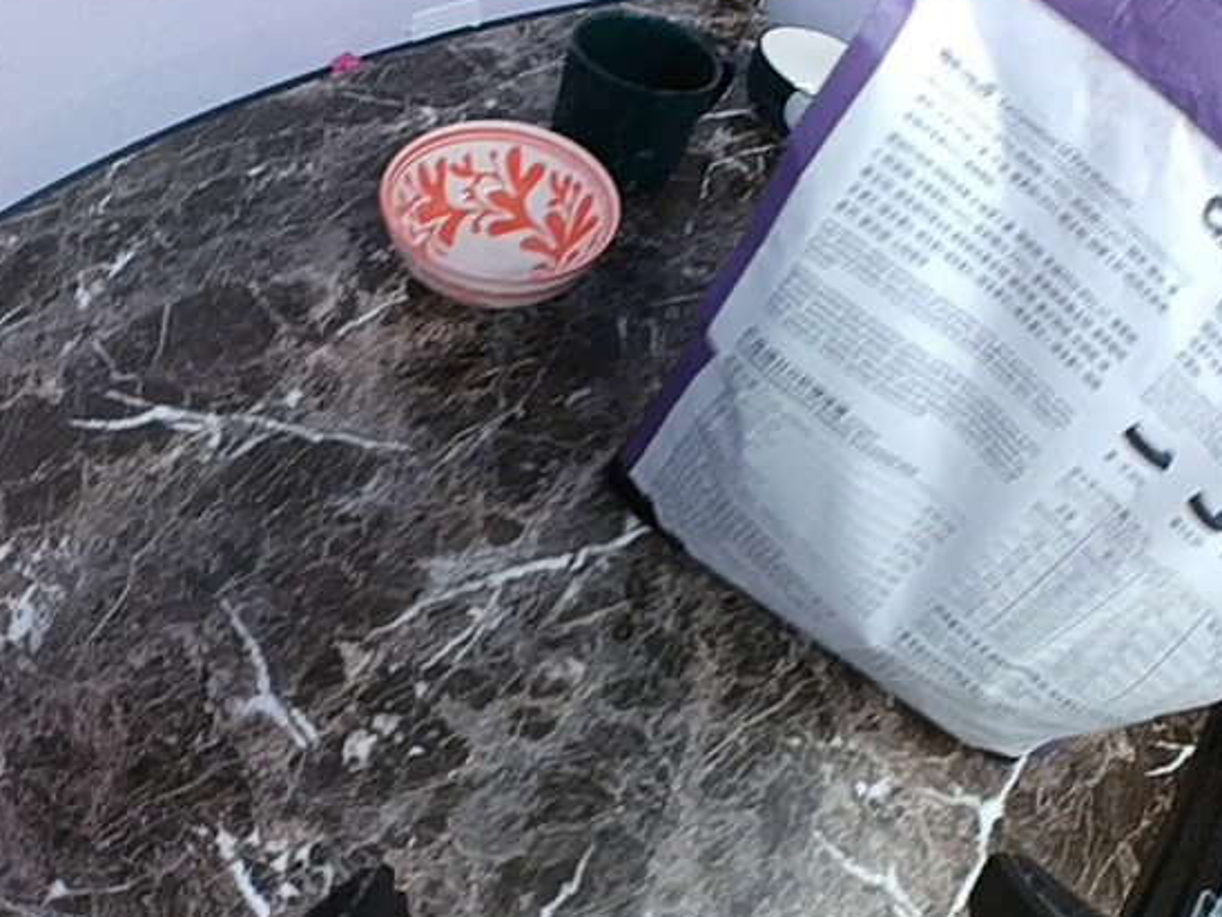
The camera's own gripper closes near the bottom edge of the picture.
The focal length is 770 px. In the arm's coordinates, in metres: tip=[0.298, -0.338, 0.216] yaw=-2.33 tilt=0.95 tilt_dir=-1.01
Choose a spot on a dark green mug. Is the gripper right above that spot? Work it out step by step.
Dark green mug: pixel (605, 101)
Where the gripper would land: (520, 888)
Offset right in the picture ≈ 0.000 m
Offset up in the picture ≈ 0.370 m
Picture right, in the arm's axes = (cos(yaw), sin(yaw)) = (cos(-2.33), sin(-2.33)) = (-0.688, -0.725)
Picture up, in the arm's axes = (-sin(yaw), cos(yaw)) = (0.725, -0.688)
Move = offset right × picture right + offset up × picture up = 0.000 × (-0.688, -0.725) + 0.370 × (0.725, -0.688) = (0.268, -0.255) m
New position = tip + move = (0.298, -0.338) + (0.268, -0.255) = (0.566, -0.593) m
Length of the move = √(0.268² + (-0.255)²) = 0.370 m
Lined up (within 0.02 m)? 0.370 ≥ 0.02, so no
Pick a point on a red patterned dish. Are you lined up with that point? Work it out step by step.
Red patterned dish: pixel (502, 210)
Where the gripper would land: (520, 888)
Offset right in the picture ≈ -0.040 m
Offset up in the picture ≈ 0.321 m
Picture right, in the arm's axes = (cos(yaw), sin(yaw)) = (cos(-2.33), sin(-2.33)) = (-0.688, -0.725)
Picture up, in the arm's axes = (-sin(yaw), cos(yaw)) = (0.725, -0.688)
Move = offset right × picture right + offset up × picture up = -0.040 × (-0.688, -0.725) + 0.321 × (0.725, -0.688) = (0.260, -0.192) m
New position = tip + move = (0.298, -0.338) + (0.260, -0.192) = (0.558, -0.530) m
Length of the move = √(0.260² + (-0.192)²) = 0.323 m
Lined up (within 0.02 m)? 0.323 ≥ 0.02, so no
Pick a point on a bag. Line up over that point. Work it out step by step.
Bag: pixel (1038, 407)
Where the gripper would land: (520, 888)
Offset right in the picture ≈ 0.101 m
Offset up in the picture ≈ 0.113 m
Picture right, in the arm's axes = (cos(yaw), sin(yaw)) = (cos(-2.33), sin(-2.33)) = (-0.688, -0.725)
Picture up, in the arm's axes = (-sin(yaw), cos(yaw)) = (0.725, -0.688)
Move = offset right × picture right + offset up × picture up = 0.101 × (-0.688, -0.725) + 0.113 × (0.725, -0.688) = (0.012, -0.151) m
New position = tip + move = (0.298, -0.338) + (0.012, -0.151) = (0.310, -0.489) m
Length of the move = √(0.012² + (-0.151)²) = 0.151 m
Already lined up (within 0.02 m)? 0.151 ≥ 0.02, so no
